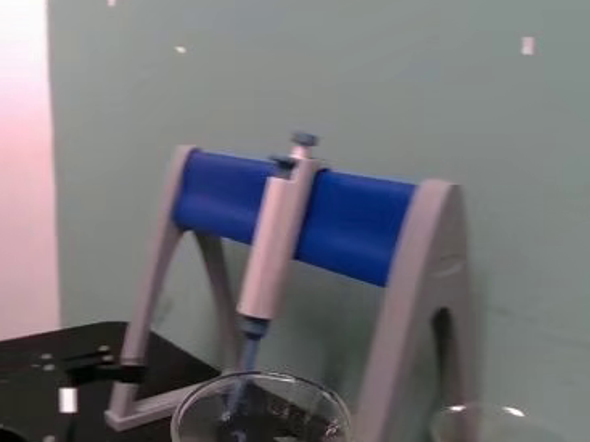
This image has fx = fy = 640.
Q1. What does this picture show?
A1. A pipette hangs on a grey and blue stand against a grey-green wall, with clear round-rimmed containers in the foreground.

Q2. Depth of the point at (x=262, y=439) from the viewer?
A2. The depth is 17.2 cm.

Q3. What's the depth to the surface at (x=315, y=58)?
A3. Roughly 58.7 cm.

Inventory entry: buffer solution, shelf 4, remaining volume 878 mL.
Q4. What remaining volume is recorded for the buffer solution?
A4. The recorded remaining volume is 878 mL.

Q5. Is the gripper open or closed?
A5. It can't be clearly told

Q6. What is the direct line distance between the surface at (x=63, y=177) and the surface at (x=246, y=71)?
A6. That's roughly 51.4 cm.

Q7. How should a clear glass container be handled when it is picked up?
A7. Grip it gently and keep it upright, since glass can crack or slip.

